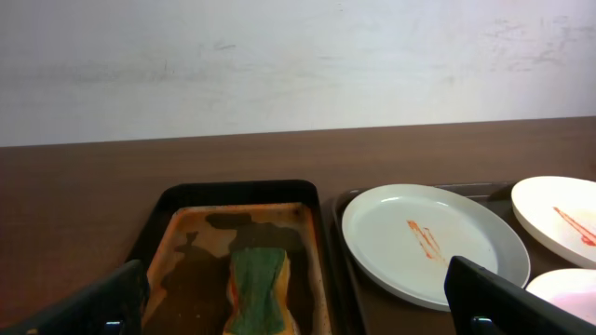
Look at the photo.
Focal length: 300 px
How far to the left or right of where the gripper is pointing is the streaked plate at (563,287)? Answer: Right 25 cm.
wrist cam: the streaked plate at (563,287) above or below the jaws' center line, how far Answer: Down 15 cm.
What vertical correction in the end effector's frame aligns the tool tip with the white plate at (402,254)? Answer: Down 16 cm.
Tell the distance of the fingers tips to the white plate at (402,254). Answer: 27 cm.
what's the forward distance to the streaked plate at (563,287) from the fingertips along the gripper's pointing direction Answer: 13 cm.
